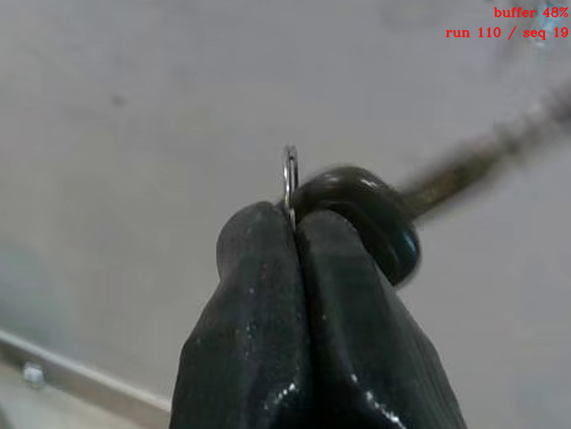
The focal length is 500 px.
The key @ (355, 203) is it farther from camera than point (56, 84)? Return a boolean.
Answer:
False
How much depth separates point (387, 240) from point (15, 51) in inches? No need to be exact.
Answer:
About 27 inches
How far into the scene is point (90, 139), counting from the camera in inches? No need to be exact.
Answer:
About 31 inches
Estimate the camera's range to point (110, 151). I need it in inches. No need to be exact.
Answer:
About 31 inches
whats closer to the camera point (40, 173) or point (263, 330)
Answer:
Point (263, 330)
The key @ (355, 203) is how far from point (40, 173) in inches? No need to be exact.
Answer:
About 33 inches
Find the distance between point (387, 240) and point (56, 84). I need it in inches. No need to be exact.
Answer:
About 32 inches
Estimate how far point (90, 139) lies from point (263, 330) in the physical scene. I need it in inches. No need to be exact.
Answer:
About 32 inches
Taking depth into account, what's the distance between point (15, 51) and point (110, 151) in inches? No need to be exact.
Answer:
About 9 inches
